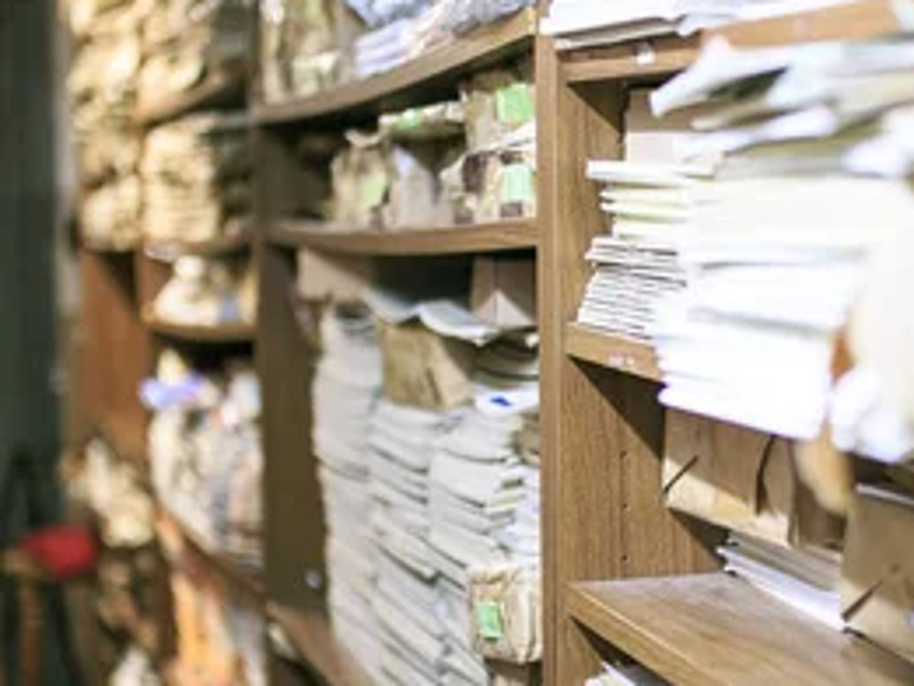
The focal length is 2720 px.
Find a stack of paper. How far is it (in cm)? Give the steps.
Pixel: (348, 474)
Opposite edges: (341, 309), (362, 666)
Span in pixels = sqrt((362 - 341)^2 + (666 - 309)^2) = 358 px
Real span ≈ 45.8 cm
Depth = focal length * real span / span in pixels = 2720 * 45.8 / 358 = 348.0 cm
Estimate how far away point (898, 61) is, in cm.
179.9
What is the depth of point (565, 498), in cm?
243.8
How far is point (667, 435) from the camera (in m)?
2.461
